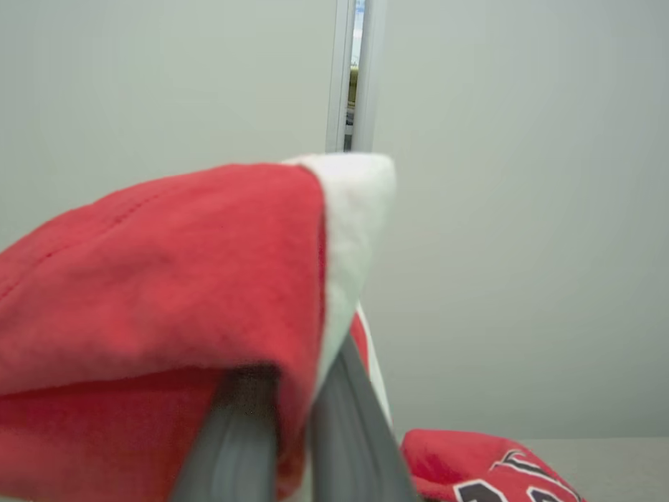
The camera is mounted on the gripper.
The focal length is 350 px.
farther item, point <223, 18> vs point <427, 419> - point <427, 419>
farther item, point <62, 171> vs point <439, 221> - point <439, 221>
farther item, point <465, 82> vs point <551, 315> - point <551, 315>
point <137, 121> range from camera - 21.1 inches
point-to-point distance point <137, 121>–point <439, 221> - 21.9 inches
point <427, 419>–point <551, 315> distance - 13.5 inches
